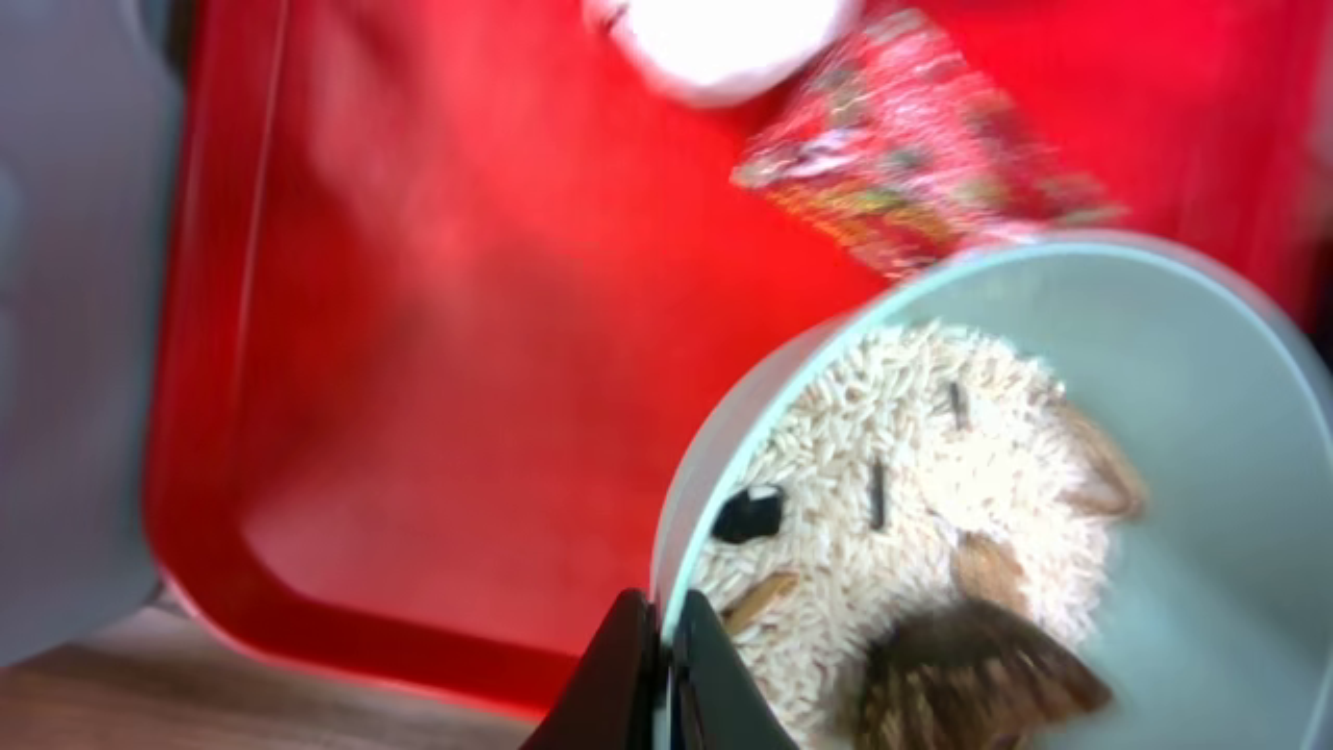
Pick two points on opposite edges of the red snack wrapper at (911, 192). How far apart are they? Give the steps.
True span ~ 5.9 cm
Edges: (853, 251), (1007, 97)
Span in pixels = sqrt((1007 - 853)**2 + (251 - 97)**2) = 218 px
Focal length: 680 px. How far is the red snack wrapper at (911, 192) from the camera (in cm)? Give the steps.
Distance from the camera = focal length * true span / span in pixels = 680 * 5.9 / 218 = 18.4 cm
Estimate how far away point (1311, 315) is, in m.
0.18
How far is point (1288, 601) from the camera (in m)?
0.11
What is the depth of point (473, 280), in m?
0.20
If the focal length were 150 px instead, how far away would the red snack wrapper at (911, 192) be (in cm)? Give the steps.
Distance from the camera = focal length * true span / span in pixels = 150 * 5.9 / 218 = 4.1 cm
